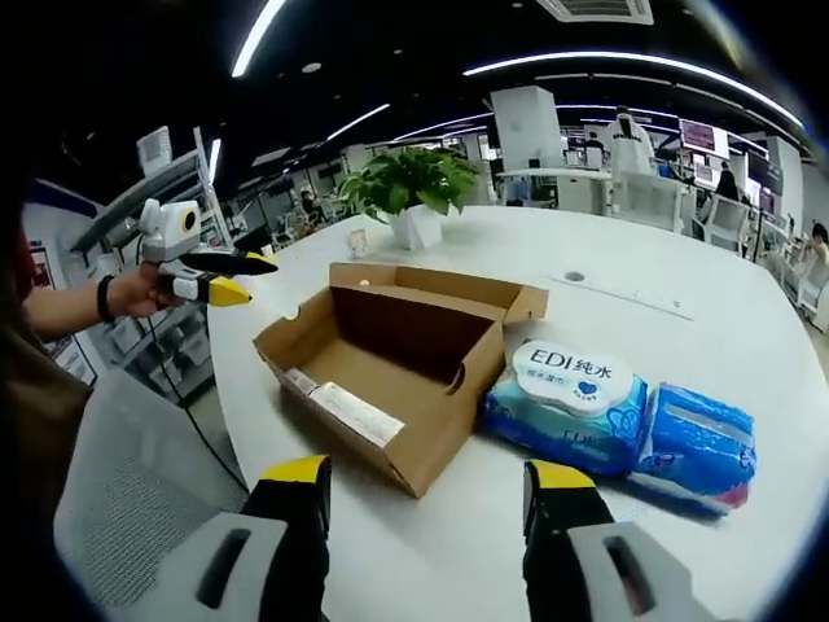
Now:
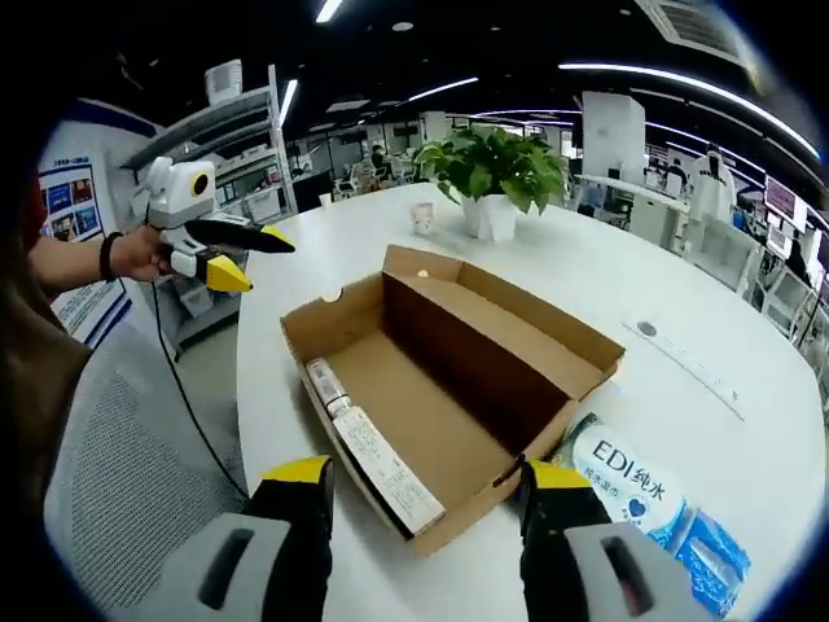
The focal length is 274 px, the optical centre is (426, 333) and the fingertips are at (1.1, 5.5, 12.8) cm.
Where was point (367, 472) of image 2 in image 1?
[344, 421]
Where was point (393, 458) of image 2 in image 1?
[364, 406]
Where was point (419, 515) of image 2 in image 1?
[389, 436]
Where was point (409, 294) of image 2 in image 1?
[355, 296]
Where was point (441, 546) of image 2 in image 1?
[425, 479]
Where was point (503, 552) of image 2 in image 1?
[487, 476]
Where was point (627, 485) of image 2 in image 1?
[571, 374]
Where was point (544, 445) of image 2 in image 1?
[486, 363]
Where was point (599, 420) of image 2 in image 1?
[533, 340]
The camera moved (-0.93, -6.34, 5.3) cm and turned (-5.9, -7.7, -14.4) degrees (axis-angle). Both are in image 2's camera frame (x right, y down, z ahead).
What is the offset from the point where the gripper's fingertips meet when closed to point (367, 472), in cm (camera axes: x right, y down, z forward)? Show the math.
Match in image 1: (344, 421)
Lens distortion: too large to triangulate
Depth: about 17.3 cm
Right of the camera: about -4.2 cm
Down from the camera: about 9.8 cm
Offset = (right, down, depth) - fingertips = (-4.2, 9.8, 17.3) - (1.1, 5.5, 12.8) = (-5.3, 4.3, 4.5) cm
Between the fingers? no
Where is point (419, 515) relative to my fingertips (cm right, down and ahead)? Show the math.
Match in image 1: (389, 436)
Lens distortion: too large to triangulate
Depth: about 14.7 cm
Right of the camera: about -0.5 cm
Down from the camera: about 11.6 cm
Offset = (right, down, depth) - fingertips = (-0.5, 11.6, 14.7) - (1.1, 5.5, 12.8) = (-1.6, 6.1, 1.9) cm
Between the fingers? no
